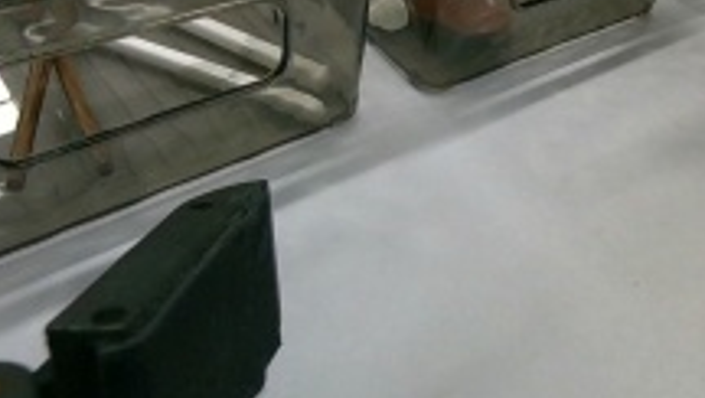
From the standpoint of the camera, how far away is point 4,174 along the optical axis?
0.195 metres

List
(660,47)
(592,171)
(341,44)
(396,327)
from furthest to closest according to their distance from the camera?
(660,47) > (592,171) > (341,44) > (396,327)

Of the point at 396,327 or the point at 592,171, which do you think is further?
the point at 592,171

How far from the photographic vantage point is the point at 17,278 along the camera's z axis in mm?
209

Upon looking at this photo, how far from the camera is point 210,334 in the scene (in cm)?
8.1

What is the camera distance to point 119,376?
6.7 centimetres

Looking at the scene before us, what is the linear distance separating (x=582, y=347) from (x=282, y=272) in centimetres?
9.1

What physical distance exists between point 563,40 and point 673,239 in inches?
4.35

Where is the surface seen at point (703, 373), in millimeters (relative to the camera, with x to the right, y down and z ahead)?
(104, 53, 198)

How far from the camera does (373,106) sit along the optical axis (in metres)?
0.270

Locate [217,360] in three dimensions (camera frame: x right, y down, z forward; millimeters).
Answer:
(-14, 18, 82)

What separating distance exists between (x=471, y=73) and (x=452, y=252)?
0.290 feet

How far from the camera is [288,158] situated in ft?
0.812

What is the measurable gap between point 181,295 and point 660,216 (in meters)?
0.210

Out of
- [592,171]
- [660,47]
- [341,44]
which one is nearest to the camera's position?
[341,44]

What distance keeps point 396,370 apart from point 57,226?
103 mm

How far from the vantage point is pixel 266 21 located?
0.295 meters

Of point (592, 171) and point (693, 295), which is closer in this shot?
point (693, 295)

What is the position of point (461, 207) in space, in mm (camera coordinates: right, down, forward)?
(37, 3, 238)

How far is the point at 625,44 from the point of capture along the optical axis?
1.033 feet

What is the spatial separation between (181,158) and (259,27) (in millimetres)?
88

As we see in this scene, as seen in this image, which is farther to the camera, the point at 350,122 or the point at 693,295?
the point at 350,122

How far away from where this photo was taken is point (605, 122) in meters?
0.275
